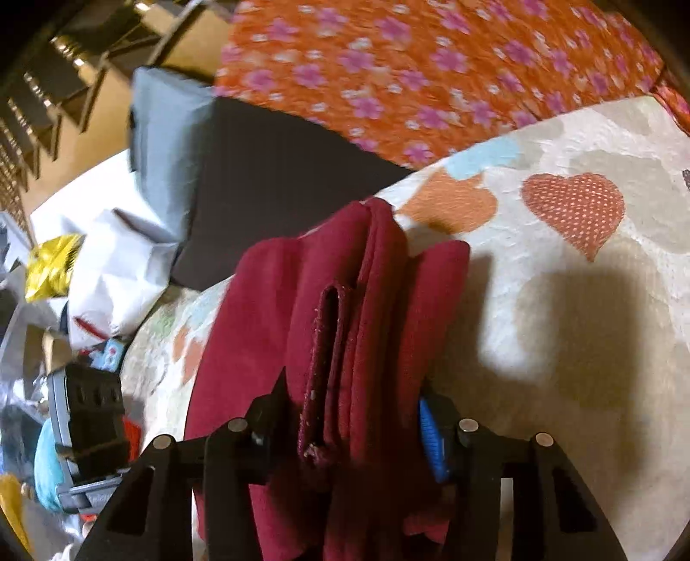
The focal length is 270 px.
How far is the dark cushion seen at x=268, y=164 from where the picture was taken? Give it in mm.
about 317 mm
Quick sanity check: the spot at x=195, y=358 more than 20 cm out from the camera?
yes
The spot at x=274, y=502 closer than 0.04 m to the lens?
no
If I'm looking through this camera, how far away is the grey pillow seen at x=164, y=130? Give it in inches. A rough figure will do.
about 11 in
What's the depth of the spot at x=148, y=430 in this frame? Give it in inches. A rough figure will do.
about 16 in
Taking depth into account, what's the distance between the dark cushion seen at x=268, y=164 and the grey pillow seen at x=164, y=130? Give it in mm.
about 221 mm
